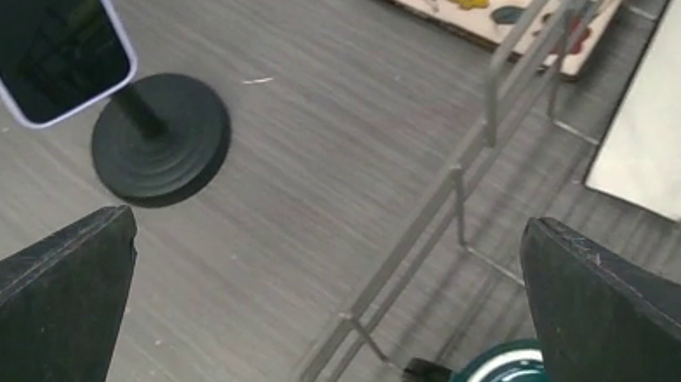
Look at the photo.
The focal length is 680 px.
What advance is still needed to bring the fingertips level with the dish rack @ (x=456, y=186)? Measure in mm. 122mm
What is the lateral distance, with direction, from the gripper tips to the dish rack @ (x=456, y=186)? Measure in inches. 2.4in right
